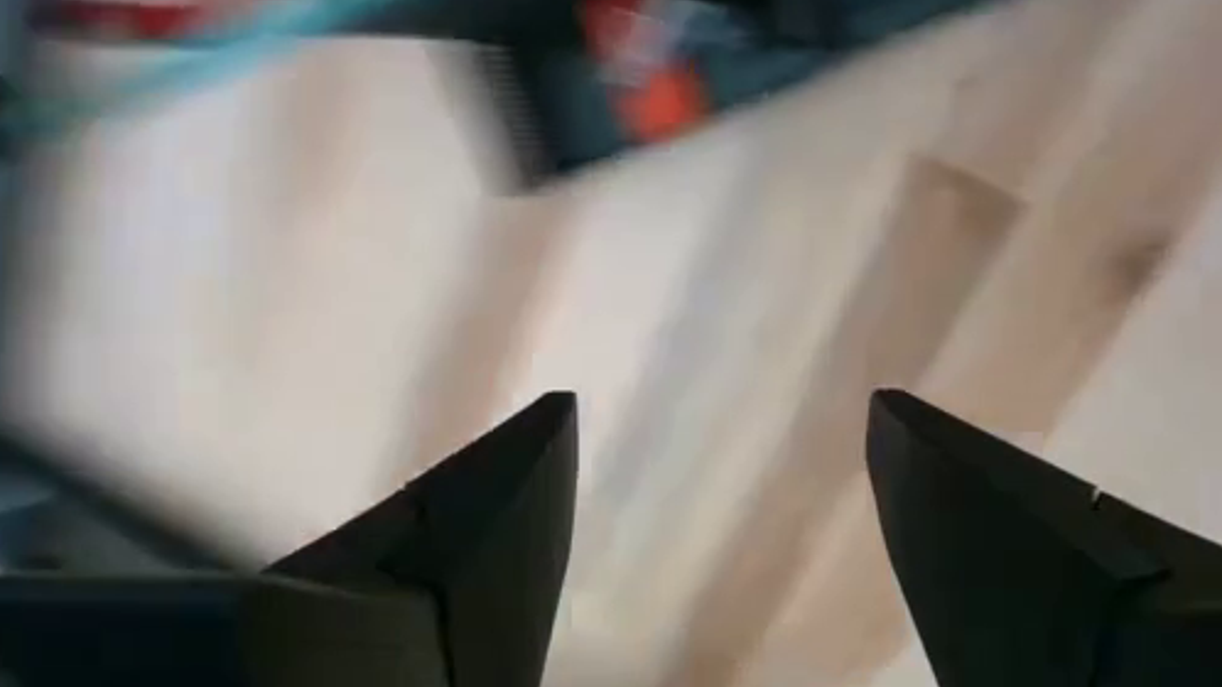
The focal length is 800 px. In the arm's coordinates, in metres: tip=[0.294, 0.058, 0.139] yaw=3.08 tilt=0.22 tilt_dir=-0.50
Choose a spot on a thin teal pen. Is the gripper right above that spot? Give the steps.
Thin teal pen: pixel (234, 52)
Where the gripper would land: (784, 232)
Error right in the image: about -0.195 m
Error up in the image: about 0.058 m
Image right, in the arm's axes = (cos(yaw), sin(yaw)) = (cos(3.08), sin(3.08)) = (-0.998, 0.062)
Image up, in the arm's axes = (-sin(yaw), cos(yaw)) = (-0.062, -0.998)
Move = error right * image right + error up * image up = -0.195 * (-0.998, 0.062) + 0.058 * (-0.062, -0.998) = (0.191, -0.070) m
Goal = tip + move = (0.294, 0.058) + (0.191, -0.070) = (0.485, -0.012) m
Distance to move = sqrt(0.191^2 + (-0.070)^2) = 0.203 m
Lined up (within 0.02 m)? 0.203 >= 0.02, so no
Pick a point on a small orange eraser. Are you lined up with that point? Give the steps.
Small orange eraser: pixel (644, 33)
Where the gripper would land: (784, 232)
Error right in the image: about -0.043 m
Error up in the image: about 0.060 m
Image right, in the arm's axes = (cos(yaw), sin(yaw)) = (cos(3.08), sin(3.08)) = (-0.998, 0.062)
Image up, in the arm's axes = (-sin(yaw), cos(yaw)) = (-0.062, -0.998)
Move = error right * image right + error up * image up = -0.043 * (-0.998, 0.062) + 0.060 * (-0.062, -0.998) = (0.039, -0.063) m
Goal = tip + move = (0.294, 0.058) + (0.039, -0.063) = (0.333, -0.005) m
Distance to move = sqrt(0.039^2 + (-0.063)^2) = 0.074 m
Lined up (within 0.02 m)? 0.074 >= 0.02, so no
